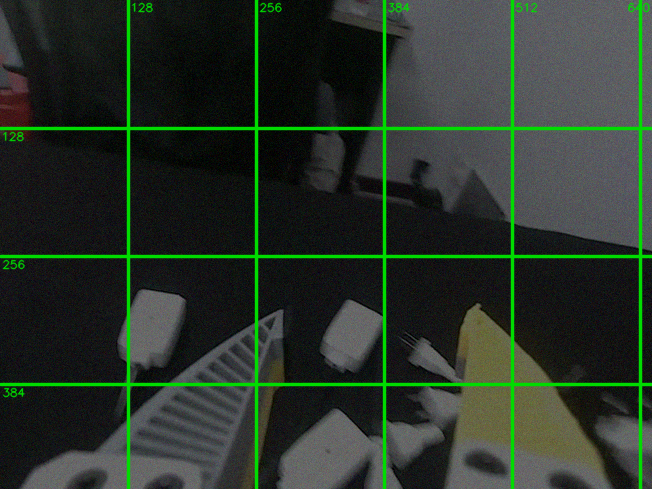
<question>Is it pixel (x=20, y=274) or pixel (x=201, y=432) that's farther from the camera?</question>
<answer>Pixel (x=20, y=274).</answer>
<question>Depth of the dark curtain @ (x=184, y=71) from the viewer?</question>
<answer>55.6 centimeters.</answer>
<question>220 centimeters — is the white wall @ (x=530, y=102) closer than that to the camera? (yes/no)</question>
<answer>Yes.</answer>
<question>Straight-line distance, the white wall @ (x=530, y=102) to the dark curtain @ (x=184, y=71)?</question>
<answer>82.3 centimeters.</answer>
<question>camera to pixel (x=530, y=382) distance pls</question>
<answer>10.2 centimeters.</answer>
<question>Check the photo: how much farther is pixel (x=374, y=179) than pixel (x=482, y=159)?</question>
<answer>36.6 centimeters.</answer>
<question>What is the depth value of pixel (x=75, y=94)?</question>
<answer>56.0 centimeters.</answer>
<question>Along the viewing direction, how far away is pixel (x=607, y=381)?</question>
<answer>37.9 centimeters.</answer>
